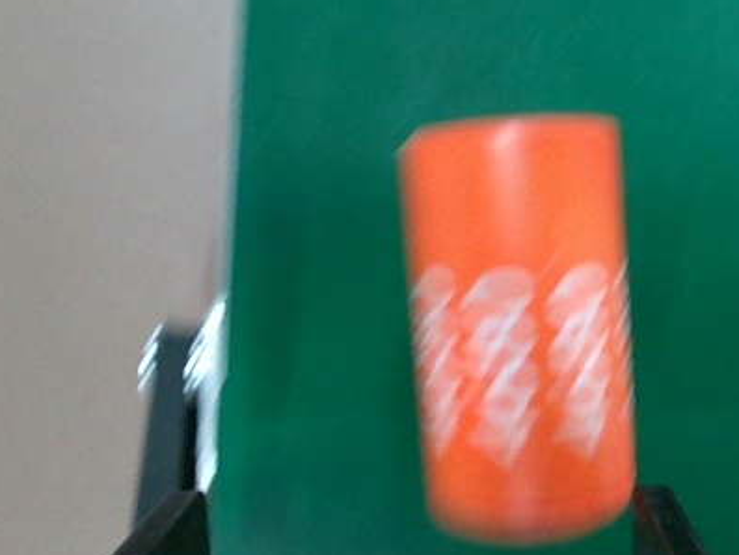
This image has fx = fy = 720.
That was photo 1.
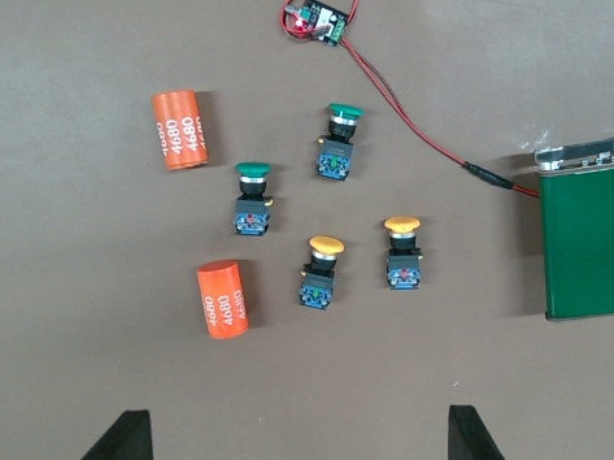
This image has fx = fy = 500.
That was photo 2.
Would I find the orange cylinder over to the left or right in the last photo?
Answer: left
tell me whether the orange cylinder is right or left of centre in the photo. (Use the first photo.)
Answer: right
